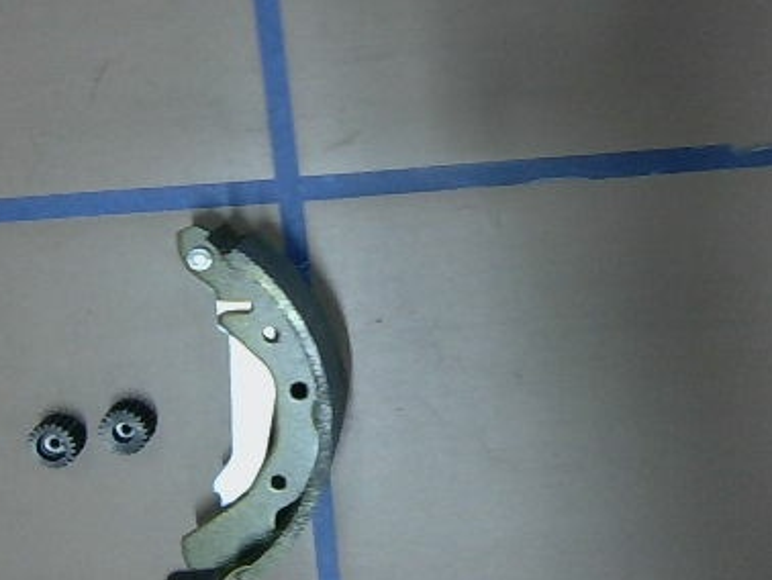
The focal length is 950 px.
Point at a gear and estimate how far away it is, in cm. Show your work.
Location: (60, 436)
Edges: (38, 459), (79, 419)
Size in the image = sqrt((79 - 38)^2 + (459 - 419)^2) = 57 px
True size: about 2.5 cm
Distance = focal length * true size / size in the image = 950 * 2.5 / 57 = 41.7 cm
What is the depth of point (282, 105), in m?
0.38
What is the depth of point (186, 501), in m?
0.42
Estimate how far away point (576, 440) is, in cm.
40.8
